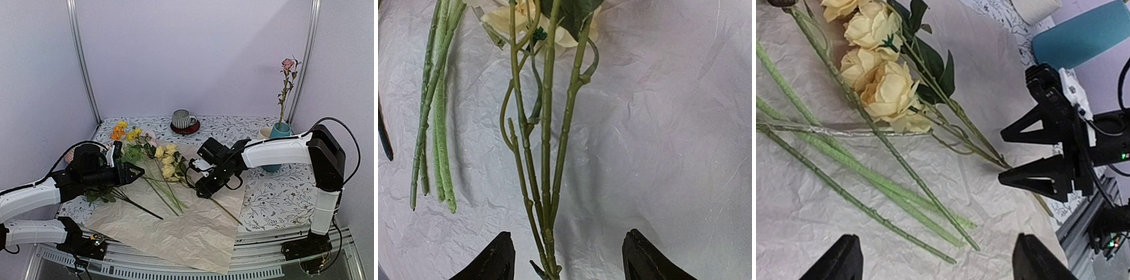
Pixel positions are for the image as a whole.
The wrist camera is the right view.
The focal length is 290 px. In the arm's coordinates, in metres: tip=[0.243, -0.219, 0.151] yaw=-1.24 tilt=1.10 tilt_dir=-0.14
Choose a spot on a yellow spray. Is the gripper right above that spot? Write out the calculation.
Yellow spray: at (872, 47)
Where the gripper would land: (814, 236)
Error right in the image ≈ 0.012 m
Error up in the image ≈ 0.151 m
Image right, in the arm's axes = (cos(yaw), sin(yaw)) = (cos(-1.24), sin(-1.24)) = (0.325, -0.946)
Image up, in the arm's axes = (-sin(yaw), cos(yaw)) = (0.946, 0.325)
Move = error right × image right + error up × image up = 0.012 × (0.325, -0.946) + 0.151 × (0.946, 0.325) = (0.147, 0.038) m
Goal = tip + move = (0.243, -0.219) + (0.147, 0.038) = (0.390, -0.181) m
Length of the move = √(0.147² + 0.038²) = 0.152 m
Lined up (within 0.02 m)? 0.152 ≥ 0.02, so no
